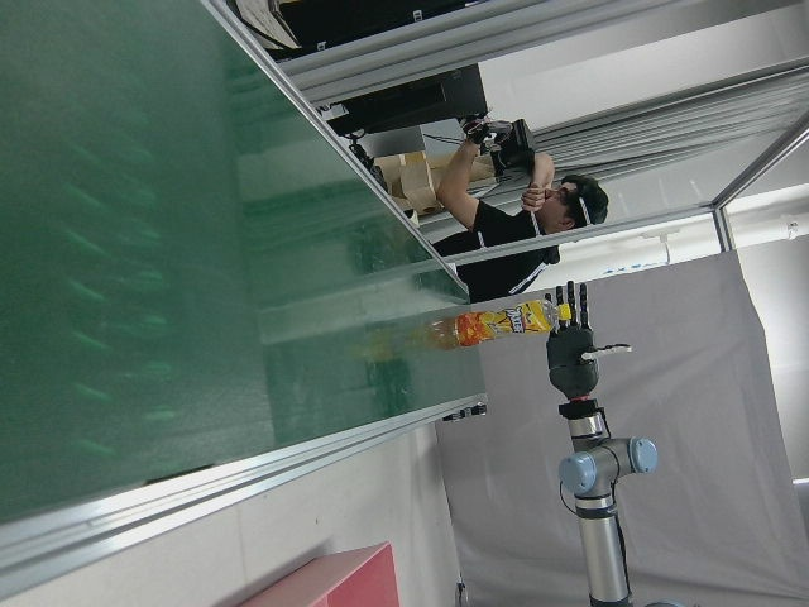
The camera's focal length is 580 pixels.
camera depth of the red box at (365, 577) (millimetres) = 776
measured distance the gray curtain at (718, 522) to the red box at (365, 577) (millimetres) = 1172
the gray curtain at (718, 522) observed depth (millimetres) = 1528
